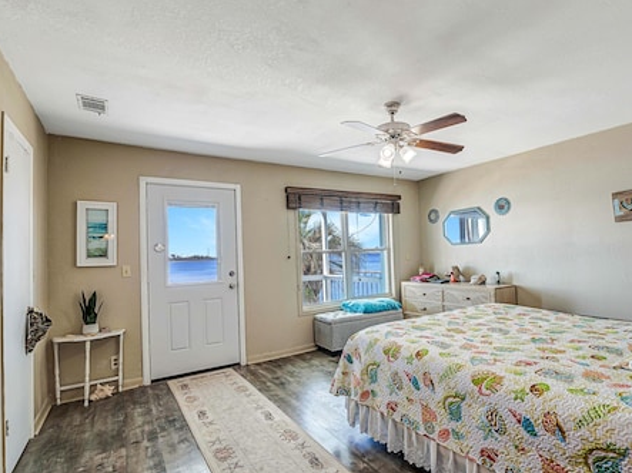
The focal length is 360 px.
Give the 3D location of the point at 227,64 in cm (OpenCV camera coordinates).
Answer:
(-51, -102, 221)

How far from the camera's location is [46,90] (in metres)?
2.59

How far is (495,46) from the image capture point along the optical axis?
6.38 feet

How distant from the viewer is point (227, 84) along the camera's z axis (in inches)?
96.6

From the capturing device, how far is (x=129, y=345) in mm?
3610

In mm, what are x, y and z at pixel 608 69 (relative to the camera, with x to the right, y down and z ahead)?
(1893, -1078, 2160)

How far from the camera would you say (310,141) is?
3.63 meters

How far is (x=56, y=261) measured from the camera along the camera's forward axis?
338 centimetres

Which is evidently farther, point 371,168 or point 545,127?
point 371,168

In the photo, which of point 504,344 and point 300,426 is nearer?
point 504,344

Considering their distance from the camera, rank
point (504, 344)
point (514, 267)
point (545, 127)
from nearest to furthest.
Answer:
1. point (504, 344)
2. point (545, 127)
3. point (514, 267)

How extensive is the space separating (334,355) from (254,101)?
299 cm

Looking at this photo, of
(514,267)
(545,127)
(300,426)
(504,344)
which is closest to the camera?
(504,344)

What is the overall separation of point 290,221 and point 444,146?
7.27ft

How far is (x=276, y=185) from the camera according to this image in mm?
4479

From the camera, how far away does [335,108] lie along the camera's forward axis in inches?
111

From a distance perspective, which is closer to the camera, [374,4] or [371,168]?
[374,4]

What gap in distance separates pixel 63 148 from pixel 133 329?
1781 mm

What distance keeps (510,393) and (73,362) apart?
11.6ft

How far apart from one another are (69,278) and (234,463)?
2316mm

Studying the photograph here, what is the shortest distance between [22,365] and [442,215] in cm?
482

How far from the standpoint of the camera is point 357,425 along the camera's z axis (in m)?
2.48

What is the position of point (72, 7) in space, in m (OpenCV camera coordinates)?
(-1.09, -1.03, 1.76)
